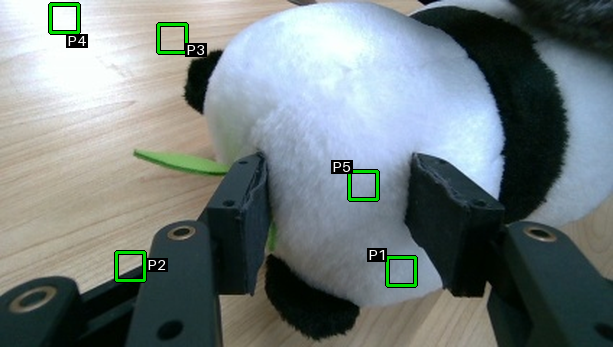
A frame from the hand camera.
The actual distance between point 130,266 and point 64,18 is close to 20.2 centimetres.
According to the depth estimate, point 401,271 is 9.8 centimetres from the camera.
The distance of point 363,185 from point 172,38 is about 23.1 centimetres.
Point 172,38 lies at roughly 25.0 centimetres from the camera.
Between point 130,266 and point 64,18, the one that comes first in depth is point 130,266.
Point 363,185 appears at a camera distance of 9.0 centimetres.
